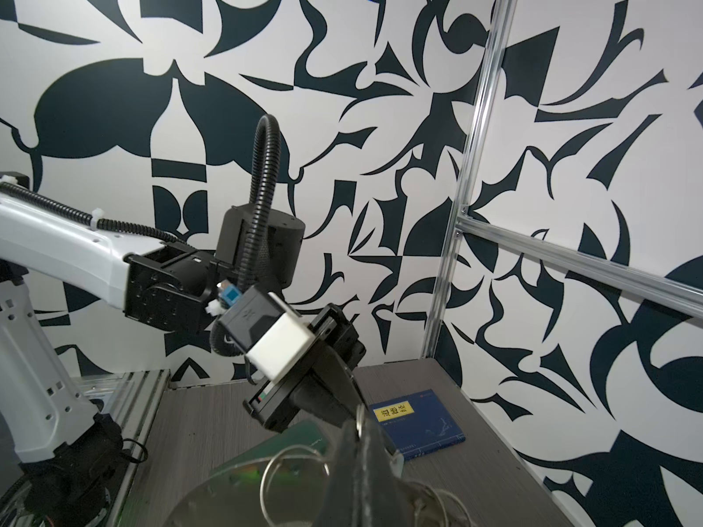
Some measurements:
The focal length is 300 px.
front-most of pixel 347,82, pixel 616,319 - pixel 616,319
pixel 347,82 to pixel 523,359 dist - 27.3 inches
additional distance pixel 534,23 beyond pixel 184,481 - 5.0 inches
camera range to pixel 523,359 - 25.2 inches
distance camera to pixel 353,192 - 28.8 inches
